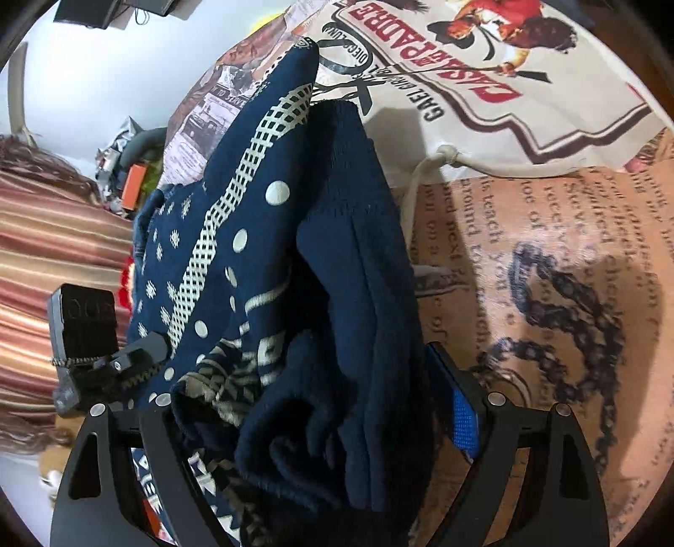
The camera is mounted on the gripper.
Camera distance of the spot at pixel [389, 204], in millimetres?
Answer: The camera is 82 mm from the spot at pixel [389, 204].
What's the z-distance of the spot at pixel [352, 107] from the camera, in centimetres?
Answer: I'd say 8.5 cm.
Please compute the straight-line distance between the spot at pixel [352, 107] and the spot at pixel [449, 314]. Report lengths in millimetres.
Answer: The distance is about 100 mm.
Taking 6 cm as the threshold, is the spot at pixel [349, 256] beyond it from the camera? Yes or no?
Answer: yes
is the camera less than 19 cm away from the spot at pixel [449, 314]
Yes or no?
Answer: yes
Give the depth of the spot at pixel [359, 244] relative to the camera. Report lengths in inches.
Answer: I'd say 3.1 in.
